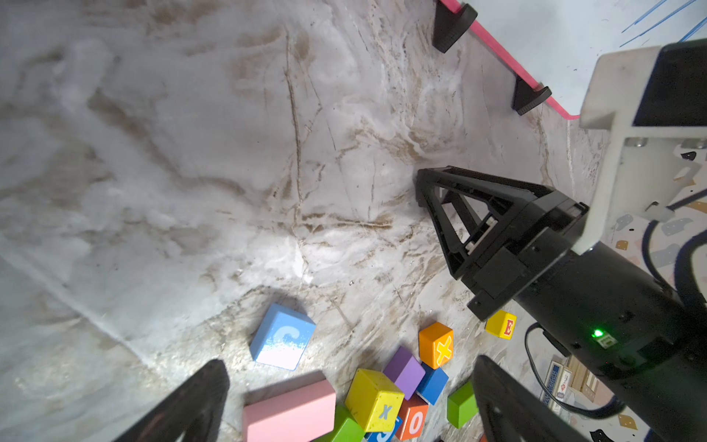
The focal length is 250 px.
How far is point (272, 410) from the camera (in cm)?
15.9
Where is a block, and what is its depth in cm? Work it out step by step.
Position in the image: (281, 341)
Opposite edges: (259, 328), (304, 349)
Span in pixels = √((304 - 259)² + (349 - 328)²) = 50 px
Physical span ≈ 3.2 cm
Distance from the camera = focal length × physical span / span in pixels = 250 × 3.2 / 50 = 16.0 cm
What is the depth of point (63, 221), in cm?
10.9
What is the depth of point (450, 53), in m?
0.22
